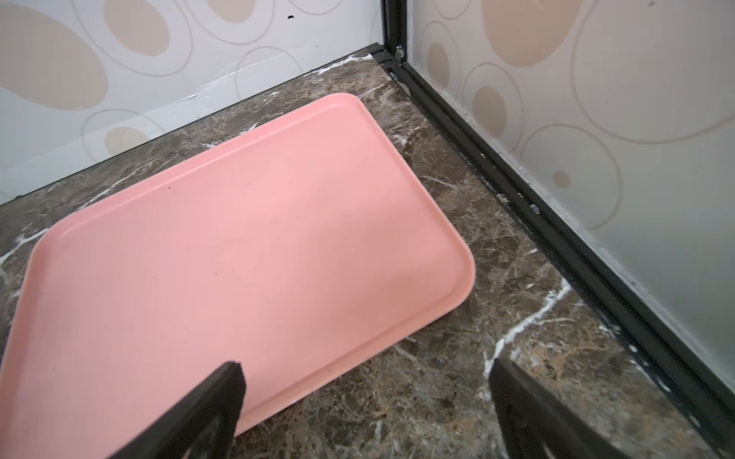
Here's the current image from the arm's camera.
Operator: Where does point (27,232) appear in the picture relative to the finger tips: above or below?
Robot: above
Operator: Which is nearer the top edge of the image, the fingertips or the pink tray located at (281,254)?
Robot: the pink tray located at (281,254)
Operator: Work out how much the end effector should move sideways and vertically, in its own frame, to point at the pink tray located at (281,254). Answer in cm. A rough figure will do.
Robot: 7 centimeters left and 4 centimeters down
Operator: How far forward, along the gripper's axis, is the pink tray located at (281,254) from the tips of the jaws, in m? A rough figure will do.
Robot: approx. 0.14 meters
